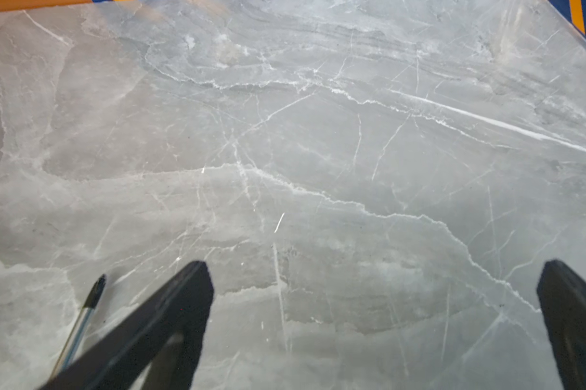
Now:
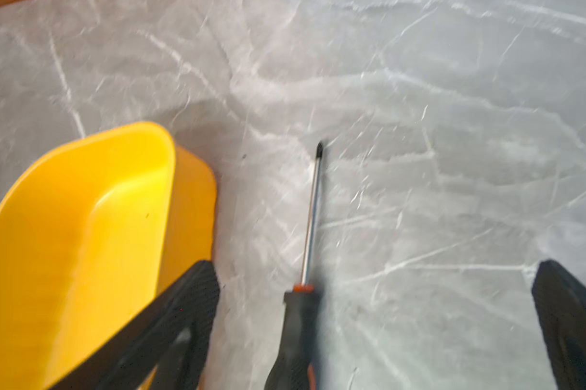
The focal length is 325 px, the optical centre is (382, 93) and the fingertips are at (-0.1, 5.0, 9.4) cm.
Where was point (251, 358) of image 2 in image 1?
out of view
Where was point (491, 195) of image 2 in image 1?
[360, 354]
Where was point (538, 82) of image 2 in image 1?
[423, 181]
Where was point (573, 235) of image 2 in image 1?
out of view
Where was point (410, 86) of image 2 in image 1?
[267, 185]
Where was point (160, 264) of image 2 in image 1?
out of view
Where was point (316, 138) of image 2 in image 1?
[101, 269]
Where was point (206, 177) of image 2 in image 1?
out of view
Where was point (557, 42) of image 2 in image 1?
[443, 134]
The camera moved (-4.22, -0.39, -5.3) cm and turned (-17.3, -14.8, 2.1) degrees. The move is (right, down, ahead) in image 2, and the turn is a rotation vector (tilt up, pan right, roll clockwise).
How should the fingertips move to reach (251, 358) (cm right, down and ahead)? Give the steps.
Match in image 1: out of view, so can't triangulate
Depth: about 22.5 cm
Right of the camera: about -9.1 cm
Down from the camera: about 17.3 cm
From the fingertips = (right, down, depth) - fingertips = (-9.1, 17.3, 22.5) - (-0.1, 5.0, 9.4) = (-9.0, 12.3, 13.1) cm
If I closed now, would that point be between the fingertips? no
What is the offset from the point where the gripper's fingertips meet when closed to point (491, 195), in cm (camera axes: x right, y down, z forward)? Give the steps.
Match in image 1: (360, 354)
Lens distortion: small
With the camera's turn undone = (360, 354) rotated by (17.3, 14.8, -2.1) degrees = (449, 223)
Parallax in x = 449 - 491 = -42 px
Pixels from centre = 449 - 382 = 67 px
Depth = (focal length * move right - pixels from centre * move ahead) / parallax = (325 * (-4.22) - 67 * (-5.3)) / (-42) = (-1371.5 - (-355.1)) / (-42) = -1016.4 / (-42) = 24.2 cm
Right of the camera: about 8.2 cm
Down from the camera: about 7.2 cm
From the fingertips = (right, down, depth) - fingertips = (8.2, 7.2, 24.2) - (-0.1, 5.0, 9.4) = (8.3, 2.2, 14.8) cm
If I closed now, would that point be between the fingertips? no
